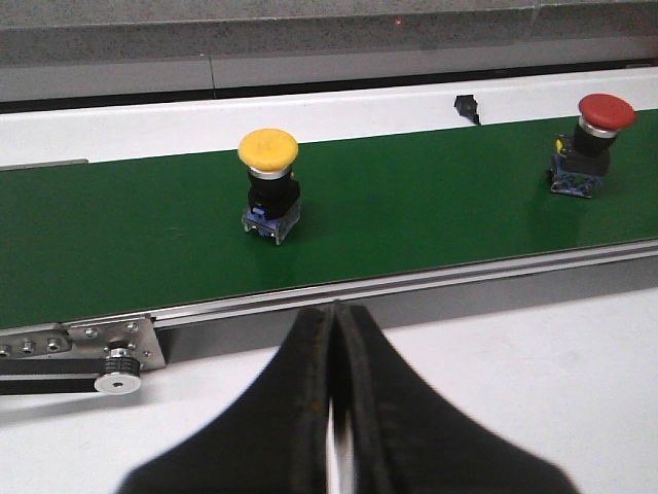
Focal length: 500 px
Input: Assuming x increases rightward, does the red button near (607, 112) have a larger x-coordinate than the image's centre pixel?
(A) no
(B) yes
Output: B
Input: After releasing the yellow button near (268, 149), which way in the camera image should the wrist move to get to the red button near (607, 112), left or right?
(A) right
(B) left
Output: A
